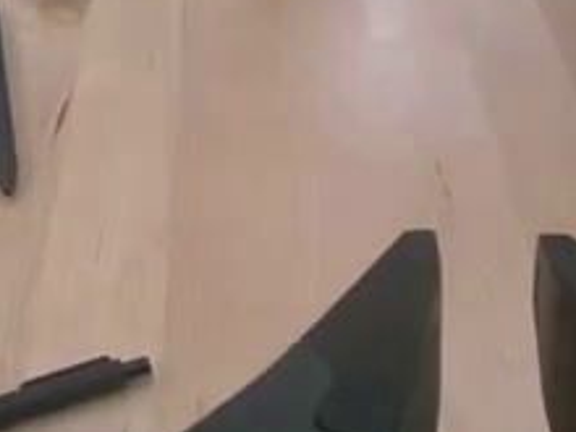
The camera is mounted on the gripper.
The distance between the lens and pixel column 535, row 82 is 16 inches.
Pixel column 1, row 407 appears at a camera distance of 12 inches.
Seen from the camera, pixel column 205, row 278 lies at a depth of 13 inches.
